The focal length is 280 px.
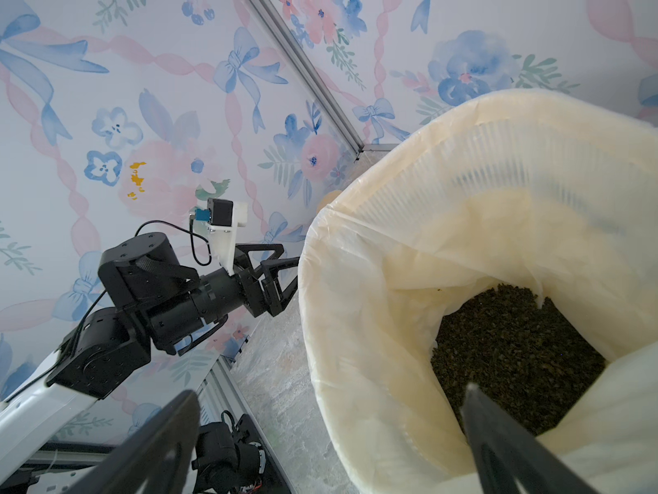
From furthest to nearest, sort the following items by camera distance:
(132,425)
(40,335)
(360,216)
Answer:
(132,425)
(40,335)
(360,216)

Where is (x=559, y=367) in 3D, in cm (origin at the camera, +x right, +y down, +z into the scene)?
(27.7, 13.5, 32.5)

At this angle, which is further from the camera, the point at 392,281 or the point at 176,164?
the point at 176,164

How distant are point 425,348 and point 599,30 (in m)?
0.47

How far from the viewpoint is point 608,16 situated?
1.126 feet

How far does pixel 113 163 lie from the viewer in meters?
0.55

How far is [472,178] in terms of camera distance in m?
0.29

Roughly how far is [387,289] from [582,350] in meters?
0.24

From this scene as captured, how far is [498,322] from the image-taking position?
389 millimetres

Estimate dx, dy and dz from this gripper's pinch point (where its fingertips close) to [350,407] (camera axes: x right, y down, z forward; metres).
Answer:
(0.013, 0.059, 0.107)

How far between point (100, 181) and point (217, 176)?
0.22m

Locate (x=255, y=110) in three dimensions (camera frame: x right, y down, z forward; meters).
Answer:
(-0.184, -0.320, 0.698)

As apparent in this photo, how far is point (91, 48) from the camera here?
495 millimetres

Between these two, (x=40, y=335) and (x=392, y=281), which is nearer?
(x=392, y=281)

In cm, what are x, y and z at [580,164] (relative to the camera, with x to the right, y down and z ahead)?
(18.6, -5.7, 20.0)

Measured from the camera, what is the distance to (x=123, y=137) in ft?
1.80

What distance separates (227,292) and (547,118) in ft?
1.20

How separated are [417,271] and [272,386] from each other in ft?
1.48

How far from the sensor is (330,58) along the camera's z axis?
2.218 ft

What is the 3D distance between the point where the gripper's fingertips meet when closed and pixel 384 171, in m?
0.23

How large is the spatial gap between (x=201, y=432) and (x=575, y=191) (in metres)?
0.62

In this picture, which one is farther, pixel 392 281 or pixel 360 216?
pixel 392 281

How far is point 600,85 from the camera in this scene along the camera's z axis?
402 mm

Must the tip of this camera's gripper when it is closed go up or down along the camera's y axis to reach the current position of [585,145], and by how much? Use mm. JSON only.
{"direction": "up", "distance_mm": 116}

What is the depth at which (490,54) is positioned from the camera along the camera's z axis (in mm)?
457

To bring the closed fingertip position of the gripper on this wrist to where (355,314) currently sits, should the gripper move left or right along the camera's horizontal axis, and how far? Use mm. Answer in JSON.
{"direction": "right", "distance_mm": 25}

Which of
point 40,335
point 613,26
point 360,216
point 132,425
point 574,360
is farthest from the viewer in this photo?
point 132,425
